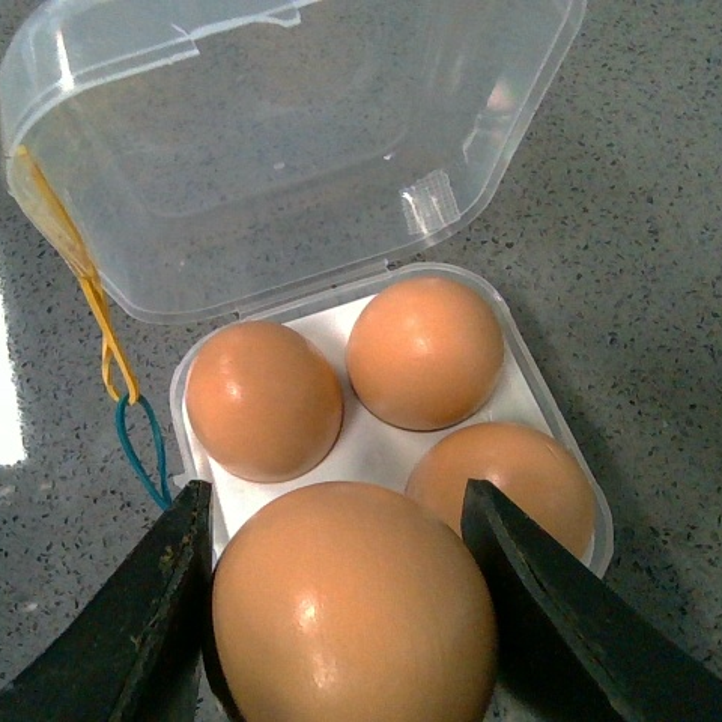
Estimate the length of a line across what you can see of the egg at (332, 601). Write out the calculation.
True size ~ 3.7 cm
Opposite edges: (212, 601), (489, 601)
Apparent size = 489 - 212 = 277 px
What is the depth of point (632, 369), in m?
0.199
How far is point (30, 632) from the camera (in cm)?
18.8
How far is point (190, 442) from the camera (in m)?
0.169
